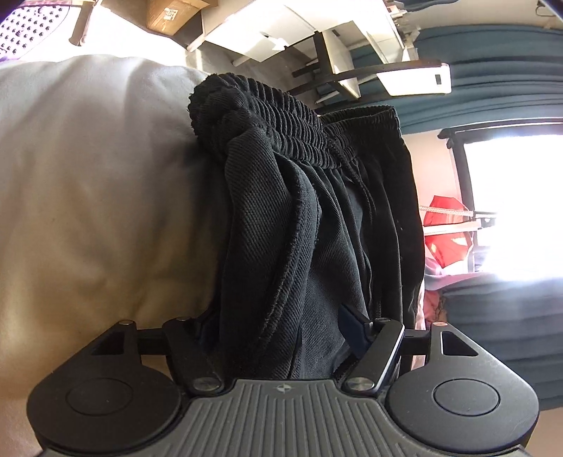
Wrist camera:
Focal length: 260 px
Along the camera's viewing axis, the surface at 506,303 is 1.4 m out.
The direct distance between the surface at 439,111 and the surface at 269,74 works out to 1.1 m.
The surface at 438,69 sits 0.8 m from the camera.
Of the two, the surface at 127,393 and the surface at 439,111, the one nearest the camera is the surface at 127,393.
